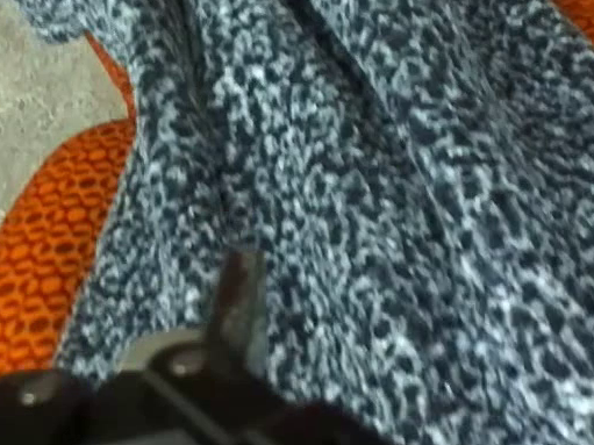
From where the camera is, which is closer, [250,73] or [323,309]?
[323,309]

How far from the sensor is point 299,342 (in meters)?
0.396

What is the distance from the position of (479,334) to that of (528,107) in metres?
0.131

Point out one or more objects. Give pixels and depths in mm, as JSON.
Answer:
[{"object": "cloth", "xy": [415, 130], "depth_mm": 361}]

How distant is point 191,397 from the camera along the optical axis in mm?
110

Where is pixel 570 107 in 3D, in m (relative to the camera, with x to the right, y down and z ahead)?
(0.132, -0.056, 0.407)

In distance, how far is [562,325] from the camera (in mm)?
314

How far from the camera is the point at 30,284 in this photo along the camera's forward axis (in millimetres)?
543

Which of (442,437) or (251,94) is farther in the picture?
(251,94)

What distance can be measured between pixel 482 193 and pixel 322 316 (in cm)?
10.3

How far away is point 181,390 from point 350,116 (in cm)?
32.8

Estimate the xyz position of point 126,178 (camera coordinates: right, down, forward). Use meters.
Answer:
(-0.104, -0.027, 0.522)

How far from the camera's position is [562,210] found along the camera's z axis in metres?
0.356

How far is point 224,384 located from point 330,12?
357 millimetres

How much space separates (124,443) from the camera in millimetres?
114

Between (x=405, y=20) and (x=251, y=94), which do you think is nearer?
(x=405, y=20)

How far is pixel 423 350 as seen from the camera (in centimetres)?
34.2

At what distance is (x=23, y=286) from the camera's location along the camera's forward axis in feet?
1.776
